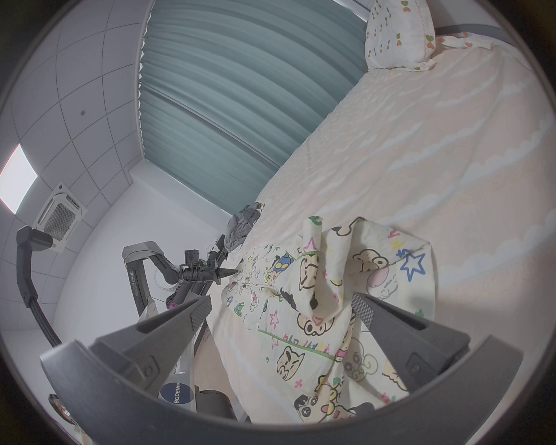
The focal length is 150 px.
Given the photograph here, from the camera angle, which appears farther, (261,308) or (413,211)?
(261,308)

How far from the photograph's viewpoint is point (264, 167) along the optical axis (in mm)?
1805

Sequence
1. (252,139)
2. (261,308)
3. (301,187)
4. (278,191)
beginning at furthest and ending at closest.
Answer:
(252,139) > (278,191) > (301,187) > (261,308)

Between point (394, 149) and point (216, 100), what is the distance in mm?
1833

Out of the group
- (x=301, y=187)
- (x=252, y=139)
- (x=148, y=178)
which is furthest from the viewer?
(x=148, y=178)

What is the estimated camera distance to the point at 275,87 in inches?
42.31

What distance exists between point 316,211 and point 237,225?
2.541ft

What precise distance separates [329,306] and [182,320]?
12.3 centimetres

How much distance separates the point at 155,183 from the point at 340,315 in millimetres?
3437

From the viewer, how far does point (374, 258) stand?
0.127 meters

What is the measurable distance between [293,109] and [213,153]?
48.05 inches

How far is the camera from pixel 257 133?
1497 mm

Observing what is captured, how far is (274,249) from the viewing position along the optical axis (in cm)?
37.4

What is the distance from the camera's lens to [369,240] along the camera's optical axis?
0.126 metres

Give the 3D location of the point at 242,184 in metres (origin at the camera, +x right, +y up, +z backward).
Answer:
(-0.521, 0.570, -2.158)

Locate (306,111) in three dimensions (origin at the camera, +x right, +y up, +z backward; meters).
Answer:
(0.270, 1.026, -1.174)

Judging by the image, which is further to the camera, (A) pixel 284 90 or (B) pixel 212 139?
(B) pixel 212 139

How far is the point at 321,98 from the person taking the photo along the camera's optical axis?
1044 millimetres

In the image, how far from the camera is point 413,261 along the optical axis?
0.316 feet

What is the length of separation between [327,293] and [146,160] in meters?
3.840

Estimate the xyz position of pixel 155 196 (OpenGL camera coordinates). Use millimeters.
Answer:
(-2326, 488, -2341)

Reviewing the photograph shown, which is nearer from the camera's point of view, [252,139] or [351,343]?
[351,343]

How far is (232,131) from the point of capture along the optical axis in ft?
5.071
